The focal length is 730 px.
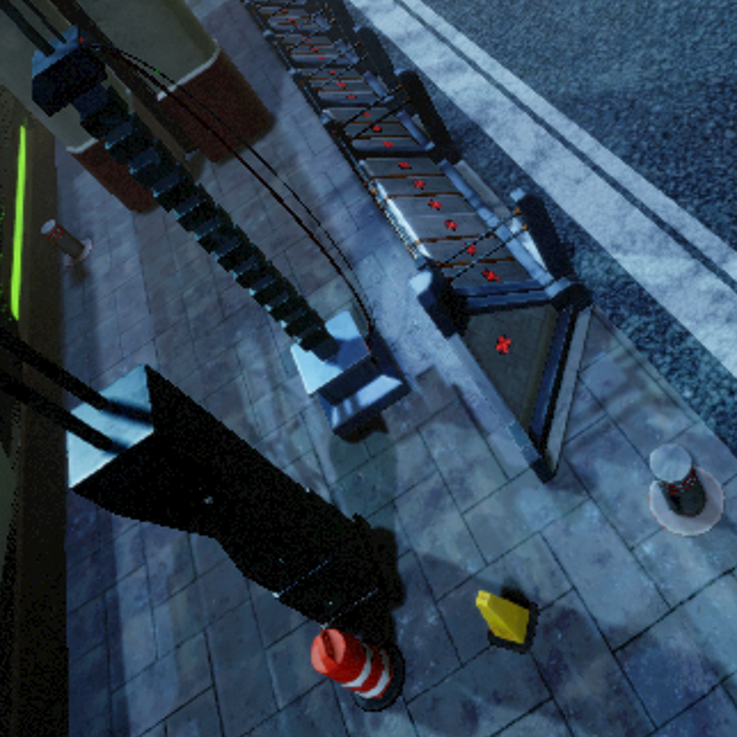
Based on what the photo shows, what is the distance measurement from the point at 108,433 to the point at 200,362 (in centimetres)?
400

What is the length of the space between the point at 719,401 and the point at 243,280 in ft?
10.9

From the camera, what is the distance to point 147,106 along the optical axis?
9.19 metres

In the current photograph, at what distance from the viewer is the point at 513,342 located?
5322mm

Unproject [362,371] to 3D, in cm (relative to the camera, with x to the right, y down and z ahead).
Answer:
(-3, -1, 595)

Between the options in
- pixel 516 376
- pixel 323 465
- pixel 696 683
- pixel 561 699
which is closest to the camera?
pixel 696 683

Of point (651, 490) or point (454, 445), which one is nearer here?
point (651, 490)

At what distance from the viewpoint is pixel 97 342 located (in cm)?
864

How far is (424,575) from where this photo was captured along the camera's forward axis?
5308 millimetres

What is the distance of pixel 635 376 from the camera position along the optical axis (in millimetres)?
5240

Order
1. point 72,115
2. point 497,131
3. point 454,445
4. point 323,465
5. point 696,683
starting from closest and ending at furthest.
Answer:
point 696,683, point 454,445, point 323,465, point 497,131, point 72,115

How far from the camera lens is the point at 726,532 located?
14.7 feet

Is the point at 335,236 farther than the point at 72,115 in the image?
No

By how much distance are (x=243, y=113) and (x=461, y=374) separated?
5.07m

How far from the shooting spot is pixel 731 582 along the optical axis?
4.35 m

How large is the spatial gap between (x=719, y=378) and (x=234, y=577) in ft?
12.7

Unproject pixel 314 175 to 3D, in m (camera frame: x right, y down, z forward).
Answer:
(-0.63, -2.30, 8.42)

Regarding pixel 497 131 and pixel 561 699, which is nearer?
pixel 561 699

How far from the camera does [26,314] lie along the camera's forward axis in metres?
11.5

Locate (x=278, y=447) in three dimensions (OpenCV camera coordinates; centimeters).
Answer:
(-75, 61, 653)

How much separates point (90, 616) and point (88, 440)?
3.60 meters

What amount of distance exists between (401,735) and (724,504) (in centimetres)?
240

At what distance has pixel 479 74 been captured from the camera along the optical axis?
7975 mm
